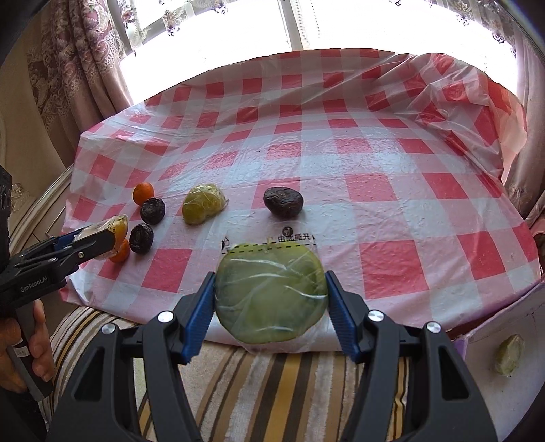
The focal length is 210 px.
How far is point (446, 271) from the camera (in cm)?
13.4
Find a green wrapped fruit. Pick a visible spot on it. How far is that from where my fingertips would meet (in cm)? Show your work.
Where the fingertips would meet: at (273, 281), depth: about 12.9 cm
Green wrapped fruit: at (271, 292), depth: about 9.9 cm
Forward = object depth - fingertip depth = 9.9 - 12.9 = -3.0 cm
Right of the fingertips: about -0.1 cm
Down from the fingertips: about -0.3 cm
Total distance = sqrt(forward^2 + right^2 + down^2) = sqrt((-3.0)^2 + (-0.1)^2 + (-0.3)^2) = 3.0 cm
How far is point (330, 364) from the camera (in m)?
0.12
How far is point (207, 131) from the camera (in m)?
0.50
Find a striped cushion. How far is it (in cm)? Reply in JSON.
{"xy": [273, 381], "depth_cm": 11.2}
